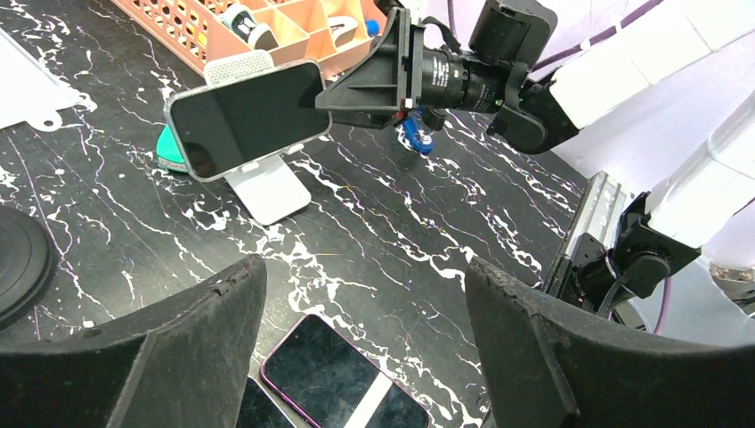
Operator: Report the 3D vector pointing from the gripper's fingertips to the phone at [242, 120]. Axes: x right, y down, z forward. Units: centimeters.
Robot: [-11.1, -10.3, 19.0]
